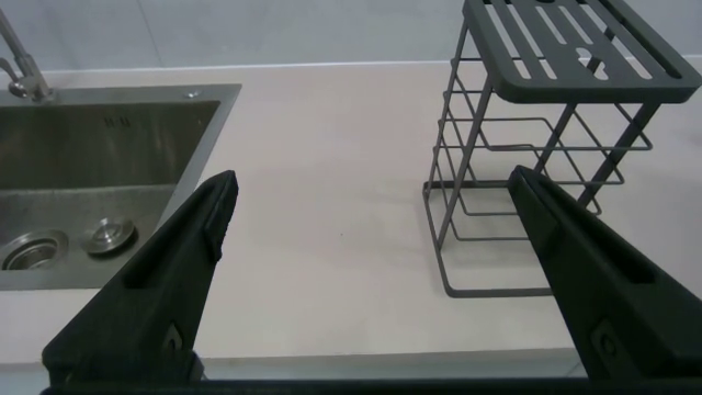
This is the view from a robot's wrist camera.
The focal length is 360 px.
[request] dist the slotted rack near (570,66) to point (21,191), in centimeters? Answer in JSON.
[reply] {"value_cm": 89.7}
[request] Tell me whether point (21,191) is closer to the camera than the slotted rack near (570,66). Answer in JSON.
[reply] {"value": false}
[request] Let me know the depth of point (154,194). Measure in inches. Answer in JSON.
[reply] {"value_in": 26.1}
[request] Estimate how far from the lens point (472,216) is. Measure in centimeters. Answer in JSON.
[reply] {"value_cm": 37.8}
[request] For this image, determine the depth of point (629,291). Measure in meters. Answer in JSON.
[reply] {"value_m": 0.076}
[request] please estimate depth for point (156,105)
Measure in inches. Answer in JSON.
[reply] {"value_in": 23.2}
